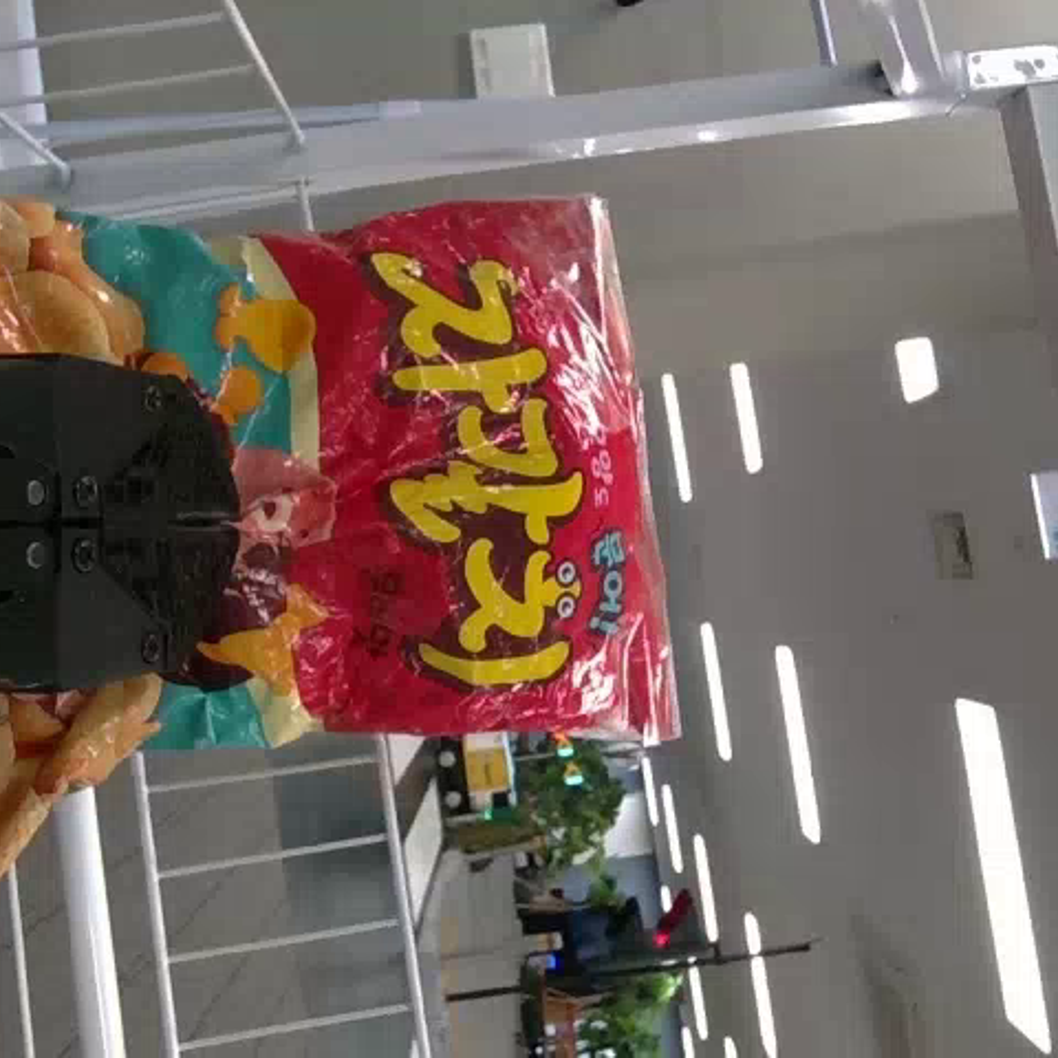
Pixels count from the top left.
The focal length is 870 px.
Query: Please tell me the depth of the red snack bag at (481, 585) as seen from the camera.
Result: roughly 21.8cm
